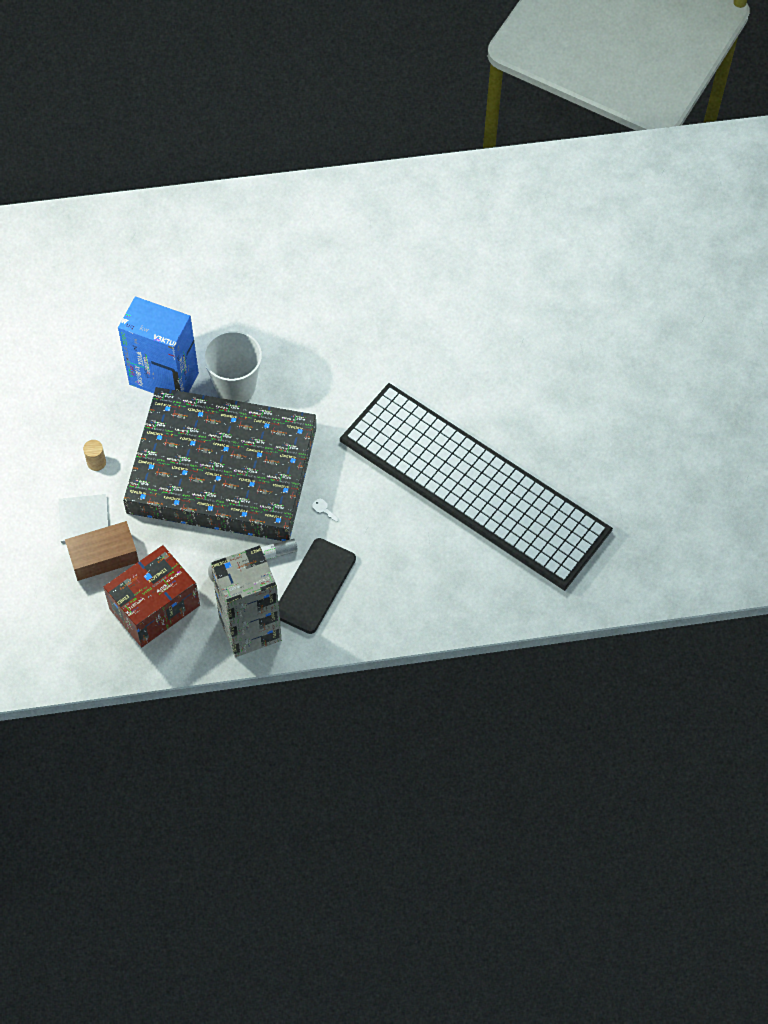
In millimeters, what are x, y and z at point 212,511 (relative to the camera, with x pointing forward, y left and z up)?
(2951, 263, 1)

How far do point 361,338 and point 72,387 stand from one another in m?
0.475

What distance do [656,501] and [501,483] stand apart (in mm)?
245

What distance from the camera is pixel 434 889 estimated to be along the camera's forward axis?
3675 millimetres

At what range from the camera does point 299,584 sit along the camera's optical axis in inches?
115.64

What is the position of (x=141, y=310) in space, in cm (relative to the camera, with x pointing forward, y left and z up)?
(297.0, 37.3, 31.0)

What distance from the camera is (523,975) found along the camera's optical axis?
3601mm

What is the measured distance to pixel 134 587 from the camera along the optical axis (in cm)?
285.2

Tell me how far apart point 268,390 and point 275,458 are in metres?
0.158

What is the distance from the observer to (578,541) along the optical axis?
2968mm

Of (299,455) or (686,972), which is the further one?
(686,972)

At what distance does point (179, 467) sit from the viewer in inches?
117.57

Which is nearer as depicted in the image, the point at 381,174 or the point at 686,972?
the point at 381,174

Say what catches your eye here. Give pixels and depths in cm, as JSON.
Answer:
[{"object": "block", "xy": [102, 550], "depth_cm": 292.4}, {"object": "cup", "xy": [233, 364], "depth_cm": 310.6}]

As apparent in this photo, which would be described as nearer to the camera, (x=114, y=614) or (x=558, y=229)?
(x=114, y=614)

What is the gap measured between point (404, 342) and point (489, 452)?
251 mm

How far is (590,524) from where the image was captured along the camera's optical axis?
2981 mm

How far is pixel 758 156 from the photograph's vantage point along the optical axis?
3334 millimetres
